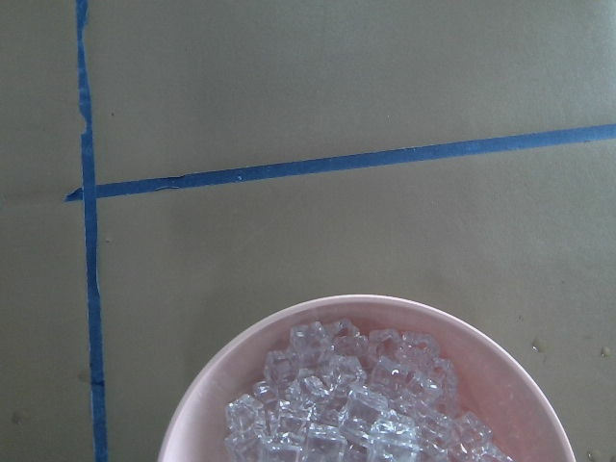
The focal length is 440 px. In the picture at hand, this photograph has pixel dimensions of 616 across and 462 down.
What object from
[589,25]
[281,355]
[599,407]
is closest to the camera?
[281,355]

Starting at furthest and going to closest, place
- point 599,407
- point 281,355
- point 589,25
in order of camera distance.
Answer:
point 589,25 > point 599,407 > point 281,355

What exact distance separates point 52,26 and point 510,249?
0.388 metres

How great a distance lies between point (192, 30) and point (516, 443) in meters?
0.353

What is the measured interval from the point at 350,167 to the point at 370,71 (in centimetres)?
7.4

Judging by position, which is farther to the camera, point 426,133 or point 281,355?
point 426,133

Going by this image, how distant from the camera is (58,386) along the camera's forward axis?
324 millimetres

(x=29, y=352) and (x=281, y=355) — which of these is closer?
(x=281, y=355)

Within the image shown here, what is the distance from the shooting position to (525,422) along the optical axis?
228 mm

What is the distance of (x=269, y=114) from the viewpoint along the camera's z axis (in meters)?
0.332

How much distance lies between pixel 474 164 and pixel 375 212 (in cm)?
7.9

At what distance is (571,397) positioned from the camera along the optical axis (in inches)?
11.90

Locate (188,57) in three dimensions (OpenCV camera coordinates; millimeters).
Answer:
(-92, -132, 340)

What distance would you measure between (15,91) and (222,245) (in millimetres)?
206

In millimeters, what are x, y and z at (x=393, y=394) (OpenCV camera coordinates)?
(50, 98, 265)

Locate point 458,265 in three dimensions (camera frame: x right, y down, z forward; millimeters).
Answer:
(106, 25, 315)

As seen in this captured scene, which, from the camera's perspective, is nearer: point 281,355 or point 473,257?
point 281,355

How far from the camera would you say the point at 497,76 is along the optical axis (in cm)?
32.4

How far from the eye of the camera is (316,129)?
12.95 inches

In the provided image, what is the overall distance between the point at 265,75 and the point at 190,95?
59 mm

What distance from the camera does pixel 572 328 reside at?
1.005ft

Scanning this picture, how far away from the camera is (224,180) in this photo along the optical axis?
1.083 feet

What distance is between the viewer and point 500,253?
12.34 inches
